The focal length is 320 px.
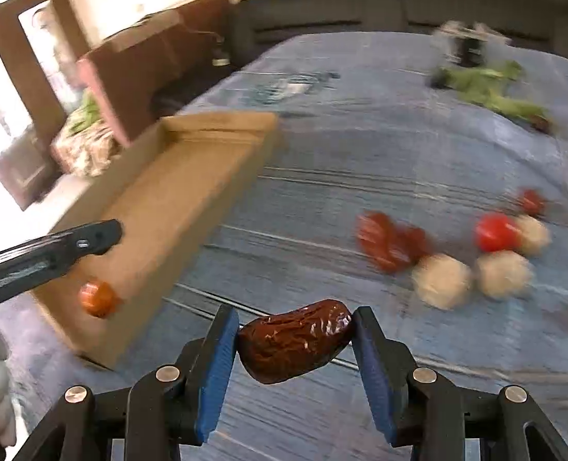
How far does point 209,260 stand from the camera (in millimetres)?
262

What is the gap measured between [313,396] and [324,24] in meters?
1.519

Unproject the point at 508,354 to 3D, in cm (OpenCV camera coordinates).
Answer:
(13.4, 7.5, 14.6)

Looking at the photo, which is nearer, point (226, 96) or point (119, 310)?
point (119, 310)

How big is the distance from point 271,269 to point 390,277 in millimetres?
89

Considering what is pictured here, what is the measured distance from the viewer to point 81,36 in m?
2.410

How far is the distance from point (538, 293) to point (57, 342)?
385mm

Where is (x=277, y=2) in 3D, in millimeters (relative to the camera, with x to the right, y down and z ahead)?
(-42, -1144, 1303)

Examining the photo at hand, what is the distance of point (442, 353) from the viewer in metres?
0.163

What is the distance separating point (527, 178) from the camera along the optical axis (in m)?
0.227

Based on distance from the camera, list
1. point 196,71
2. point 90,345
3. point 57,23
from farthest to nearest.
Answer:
point 57,23 → point 196,71 → point 90,345

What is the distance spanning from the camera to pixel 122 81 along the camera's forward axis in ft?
4.271

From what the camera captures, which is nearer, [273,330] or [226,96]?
[273,330]

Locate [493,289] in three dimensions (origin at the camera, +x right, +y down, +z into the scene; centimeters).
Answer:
(13.1, 3.7, 16.6)

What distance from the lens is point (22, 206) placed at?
93.52 inches

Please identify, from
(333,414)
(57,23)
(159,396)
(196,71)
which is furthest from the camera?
(57,23)

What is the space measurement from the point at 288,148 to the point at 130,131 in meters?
1.435

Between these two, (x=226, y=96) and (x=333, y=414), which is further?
(x=226, y=96)

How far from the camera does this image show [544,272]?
0.170m

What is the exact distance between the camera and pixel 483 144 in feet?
0.876

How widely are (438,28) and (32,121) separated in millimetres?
3385

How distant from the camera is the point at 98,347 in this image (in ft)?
0.610

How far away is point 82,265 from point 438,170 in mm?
377
